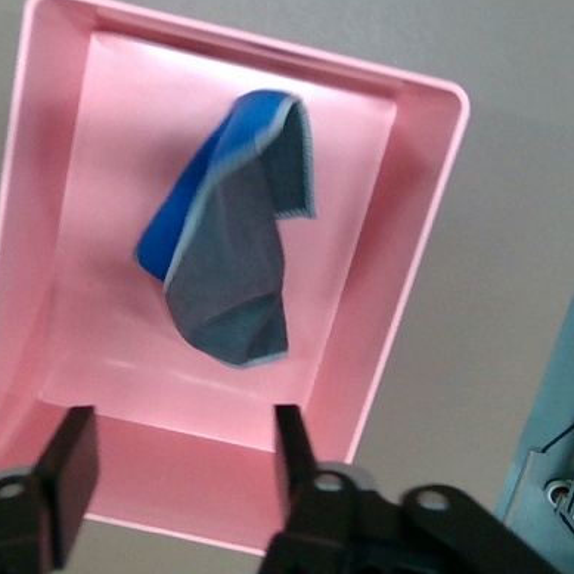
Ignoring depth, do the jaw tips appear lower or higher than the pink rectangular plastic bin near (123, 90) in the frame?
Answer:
lower
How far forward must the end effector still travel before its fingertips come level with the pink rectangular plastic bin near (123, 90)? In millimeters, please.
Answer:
252
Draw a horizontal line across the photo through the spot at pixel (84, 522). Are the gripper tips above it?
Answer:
yes
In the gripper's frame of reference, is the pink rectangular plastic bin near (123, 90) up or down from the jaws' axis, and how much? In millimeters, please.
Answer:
up by 124
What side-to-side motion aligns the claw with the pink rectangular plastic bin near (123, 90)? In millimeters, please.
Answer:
left by 57
